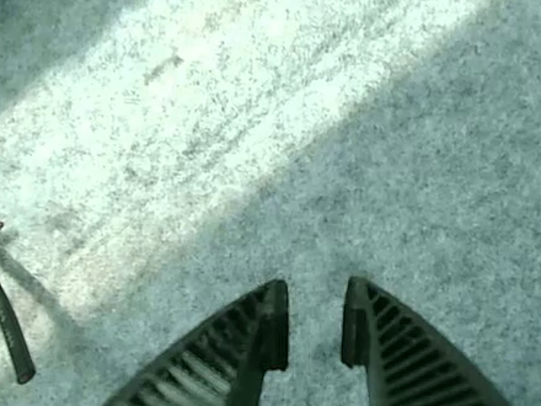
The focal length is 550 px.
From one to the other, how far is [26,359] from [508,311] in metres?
0.13

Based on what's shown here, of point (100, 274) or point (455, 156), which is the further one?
point (100, 274)

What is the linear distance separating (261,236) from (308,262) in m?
0.02

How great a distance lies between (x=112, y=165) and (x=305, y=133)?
68 millimetres

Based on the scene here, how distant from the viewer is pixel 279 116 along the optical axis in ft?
0.59

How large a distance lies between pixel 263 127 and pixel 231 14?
45 mm

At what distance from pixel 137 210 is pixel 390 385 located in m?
0.12

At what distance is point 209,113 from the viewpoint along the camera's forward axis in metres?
0.19

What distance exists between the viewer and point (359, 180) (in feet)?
0.55

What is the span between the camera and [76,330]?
185 mm

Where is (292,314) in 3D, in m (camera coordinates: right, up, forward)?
(0.006, -0.033, 0.164)

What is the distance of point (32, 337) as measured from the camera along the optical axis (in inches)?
7.44

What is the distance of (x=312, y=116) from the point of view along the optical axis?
178 mm

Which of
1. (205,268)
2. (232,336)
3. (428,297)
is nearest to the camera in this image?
(232,336)

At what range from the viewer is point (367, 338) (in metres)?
0.11

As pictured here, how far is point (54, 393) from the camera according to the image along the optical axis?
18.2 centimetres

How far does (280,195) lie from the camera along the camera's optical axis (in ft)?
0.57

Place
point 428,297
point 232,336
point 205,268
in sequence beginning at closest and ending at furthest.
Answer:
point 232,336 → point 428,297 → point 205,268

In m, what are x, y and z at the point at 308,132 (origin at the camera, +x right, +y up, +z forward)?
(0.012, 0.023, 0.177)

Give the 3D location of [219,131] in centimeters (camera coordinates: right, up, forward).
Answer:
(-1.7, 2.4, 18.7)

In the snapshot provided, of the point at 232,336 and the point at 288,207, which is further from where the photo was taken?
the point at 288,207

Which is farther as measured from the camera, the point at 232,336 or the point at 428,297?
the point at 428,297

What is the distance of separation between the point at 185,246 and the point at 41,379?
6.1 centimetres
